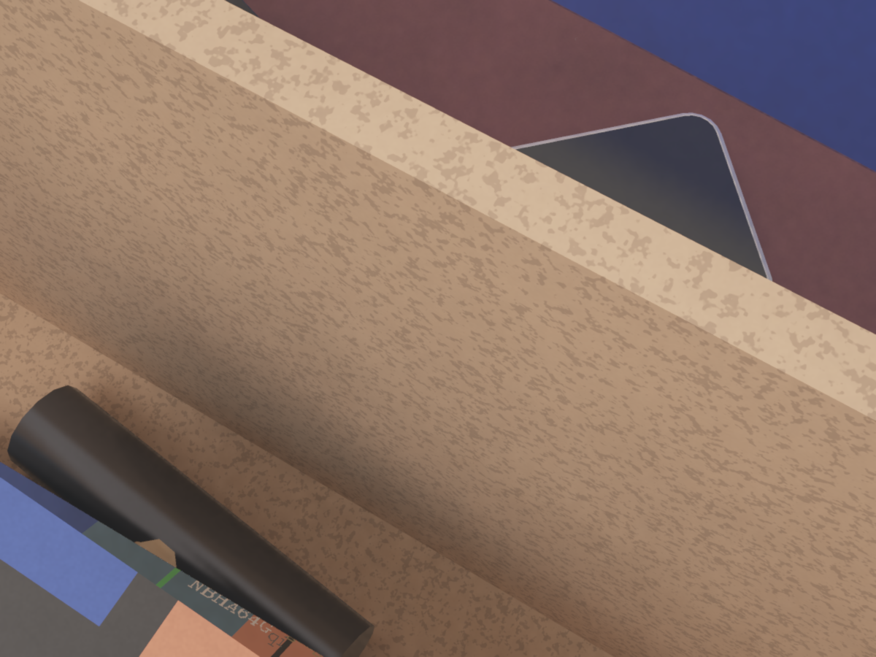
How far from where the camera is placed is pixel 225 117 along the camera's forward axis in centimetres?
19.0

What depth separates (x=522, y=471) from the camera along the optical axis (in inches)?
10.23

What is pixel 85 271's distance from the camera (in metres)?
0.32

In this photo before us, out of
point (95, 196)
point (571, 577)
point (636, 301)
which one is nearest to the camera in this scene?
point (636, 301)

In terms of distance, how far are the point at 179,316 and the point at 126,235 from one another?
37mm

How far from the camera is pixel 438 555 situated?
1.223ft

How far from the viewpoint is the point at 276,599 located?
34.2cm

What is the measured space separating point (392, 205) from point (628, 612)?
0.524 feet

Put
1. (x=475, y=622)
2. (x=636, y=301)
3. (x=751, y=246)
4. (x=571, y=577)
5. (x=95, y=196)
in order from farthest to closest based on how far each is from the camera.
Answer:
(x=751, y=246)
(x=475, y=622)
(x=571, y=577)
(x=95, y=196)
(x=636, y=301)

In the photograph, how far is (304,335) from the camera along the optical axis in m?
0.26

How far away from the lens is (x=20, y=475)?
35.4 cm

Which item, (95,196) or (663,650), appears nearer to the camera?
(95,196)

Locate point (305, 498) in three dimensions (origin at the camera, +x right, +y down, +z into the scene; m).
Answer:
(-0.038, 0.049, 0.379)

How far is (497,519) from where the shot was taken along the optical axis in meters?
0.30

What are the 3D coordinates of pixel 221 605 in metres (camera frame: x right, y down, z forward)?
(-0.055, 0.070, 0.334)

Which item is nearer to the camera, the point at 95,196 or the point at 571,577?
the point at 95,196

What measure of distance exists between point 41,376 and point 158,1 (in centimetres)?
23.3

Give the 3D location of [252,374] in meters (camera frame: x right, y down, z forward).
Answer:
(-0.044, 0.011, 0.314)

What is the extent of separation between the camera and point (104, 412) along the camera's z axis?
1.220 feet

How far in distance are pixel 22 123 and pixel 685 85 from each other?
25.0cm

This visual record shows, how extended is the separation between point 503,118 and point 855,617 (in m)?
0.24

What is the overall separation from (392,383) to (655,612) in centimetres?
8.7

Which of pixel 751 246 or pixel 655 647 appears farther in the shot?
pixel 751 246
